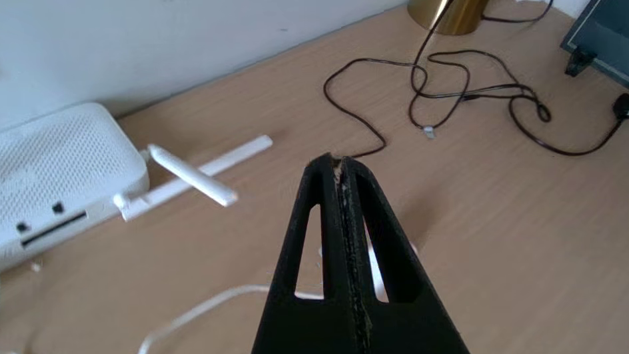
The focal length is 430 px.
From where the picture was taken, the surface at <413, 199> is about 482 millimetres away.
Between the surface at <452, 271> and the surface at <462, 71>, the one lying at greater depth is the surface at <462, 71>.
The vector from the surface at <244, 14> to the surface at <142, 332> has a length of 382 millimetres.
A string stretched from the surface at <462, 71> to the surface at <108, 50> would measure 491 millimetres.
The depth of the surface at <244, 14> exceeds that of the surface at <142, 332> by 188 millimetres.
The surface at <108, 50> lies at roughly 436 millimetres from the camera.
